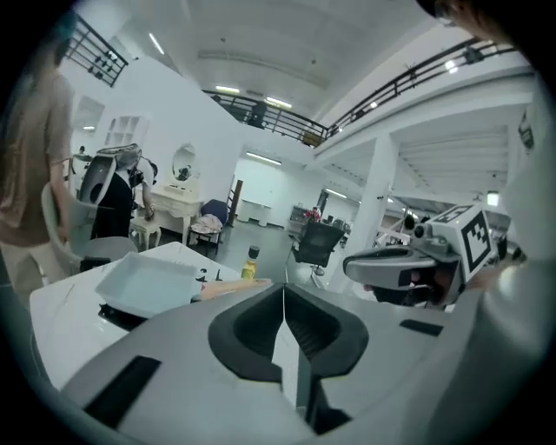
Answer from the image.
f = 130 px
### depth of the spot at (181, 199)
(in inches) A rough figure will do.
Around 62 inches.

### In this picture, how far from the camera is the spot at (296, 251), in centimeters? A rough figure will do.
Around 185 centimeters.

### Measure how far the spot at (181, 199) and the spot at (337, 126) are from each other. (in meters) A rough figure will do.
Around 3.79 meters.

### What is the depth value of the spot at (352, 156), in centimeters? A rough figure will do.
Around 244 centimeters.

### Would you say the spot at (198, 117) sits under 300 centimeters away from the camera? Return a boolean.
True

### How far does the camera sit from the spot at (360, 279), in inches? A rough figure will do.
Around 5 inches.

